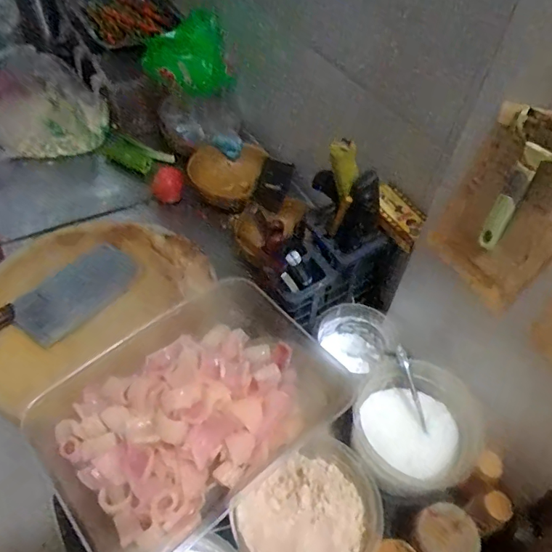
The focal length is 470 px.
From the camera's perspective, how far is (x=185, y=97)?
3.460 feet

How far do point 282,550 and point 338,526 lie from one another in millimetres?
74

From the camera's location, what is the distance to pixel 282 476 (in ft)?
2.03

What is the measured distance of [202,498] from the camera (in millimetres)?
542

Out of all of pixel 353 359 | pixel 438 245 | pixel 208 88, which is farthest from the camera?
pixel 208 88

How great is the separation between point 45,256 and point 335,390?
0.57m

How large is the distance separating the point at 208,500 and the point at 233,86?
837 mm

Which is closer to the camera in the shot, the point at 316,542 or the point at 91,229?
the point at 316,542

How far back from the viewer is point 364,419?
72.2cm

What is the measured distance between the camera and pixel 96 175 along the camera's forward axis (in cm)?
113.0

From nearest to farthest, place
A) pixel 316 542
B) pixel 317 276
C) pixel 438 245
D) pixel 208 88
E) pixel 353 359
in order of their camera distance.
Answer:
pixel 316 542 → pixel 438 245 → pixel 317 276 → pixel 353 359 → pixel 208 88

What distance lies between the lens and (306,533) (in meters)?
0.57

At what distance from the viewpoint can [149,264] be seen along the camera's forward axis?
919mm

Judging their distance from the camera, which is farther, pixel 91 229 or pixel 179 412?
pixel 91 229

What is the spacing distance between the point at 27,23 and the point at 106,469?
2.990 ft

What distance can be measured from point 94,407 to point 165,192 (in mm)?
558

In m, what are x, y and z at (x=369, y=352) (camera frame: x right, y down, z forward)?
(0.163, 0.134, 0.819)

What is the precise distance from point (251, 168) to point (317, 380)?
0.63 meters

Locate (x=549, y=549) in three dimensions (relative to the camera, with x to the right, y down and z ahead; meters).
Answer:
(0.353, 0.353, 0.603)

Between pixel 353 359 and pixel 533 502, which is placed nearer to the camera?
pixel 533 502

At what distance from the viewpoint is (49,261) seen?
85.8 cm

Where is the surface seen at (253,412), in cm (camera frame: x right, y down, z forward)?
(-2.9, 17.5, 59.9)

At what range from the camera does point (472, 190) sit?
54.2cm
